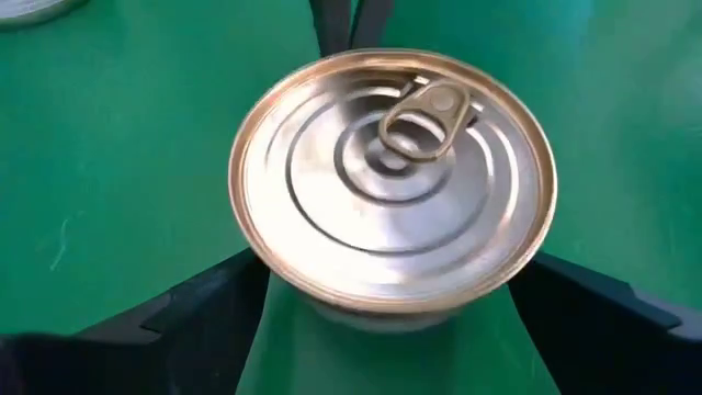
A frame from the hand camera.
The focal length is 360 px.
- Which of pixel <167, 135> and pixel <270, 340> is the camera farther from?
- That's pixel <167, 135>.
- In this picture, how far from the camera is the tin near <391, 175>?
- Depth: 0.090 meters.
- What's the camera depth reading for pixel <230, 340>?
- 0.082 meters from the camera.
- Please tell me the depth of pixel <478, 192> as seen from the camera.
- That's 0.087 meters.
